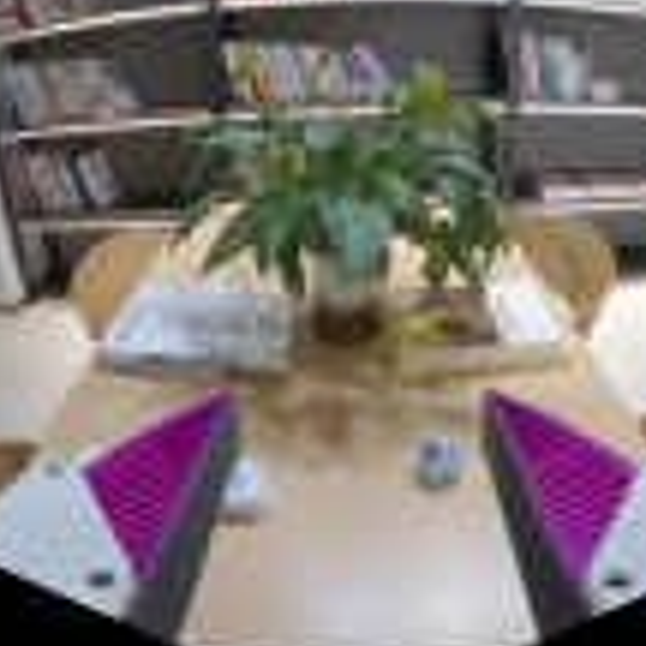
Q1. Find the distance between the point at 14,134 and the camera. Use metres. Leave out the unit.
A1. 1.858

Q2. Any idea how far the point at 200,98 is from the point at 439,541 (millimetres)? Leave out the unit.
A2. 2078

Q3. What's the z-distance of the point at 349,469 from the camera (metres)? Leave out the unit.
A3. 0.523

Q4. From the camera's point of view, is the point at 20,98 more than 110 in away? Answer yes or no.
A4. No.

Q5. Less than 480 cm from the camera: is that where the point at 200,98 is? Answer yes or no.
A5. Yes.

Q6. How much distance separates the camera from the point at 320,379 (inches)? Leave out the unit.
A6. 25.4

